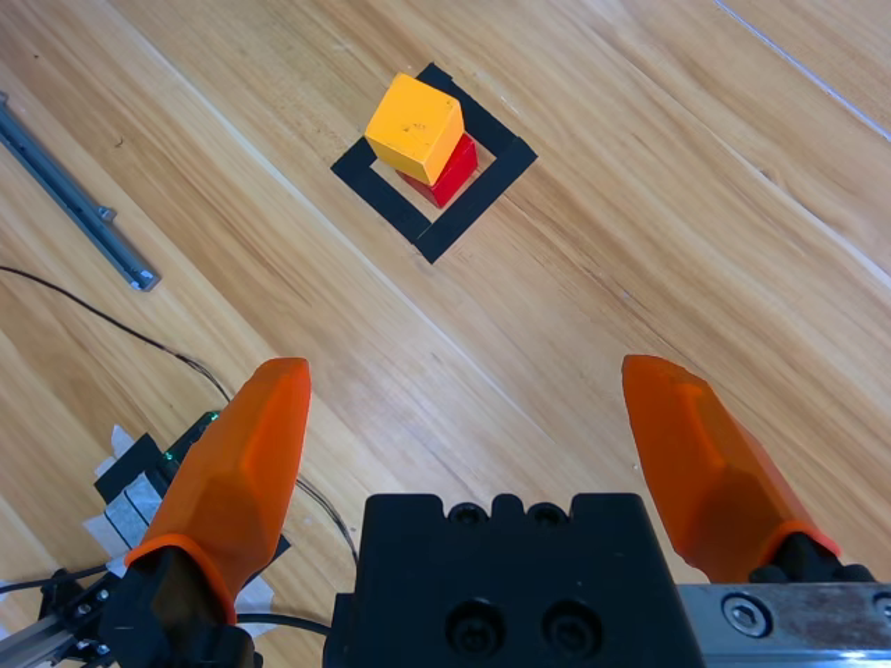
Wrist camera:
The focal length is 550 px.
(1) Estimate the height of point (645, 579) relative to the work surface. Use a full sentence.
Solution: Point (645, 579) is 285 millimetres above the work surface.
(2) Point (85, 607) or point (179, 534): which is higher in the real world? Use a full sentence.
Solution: Of point (85, 607) and point (179, 534), point (179, 534) is higher.
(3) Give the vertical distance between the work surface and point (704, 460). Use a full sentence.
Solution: Relative to the work surface, the height of point (704, 460) is 250 millimetres.
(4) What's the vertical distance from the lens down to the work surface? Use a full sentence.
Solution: The lens's height over the work surface is 362 millimetres.
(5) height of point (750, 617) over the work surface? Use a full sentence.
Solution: Measured up from the work surface, point (750, 617) is at 279 millimetres.
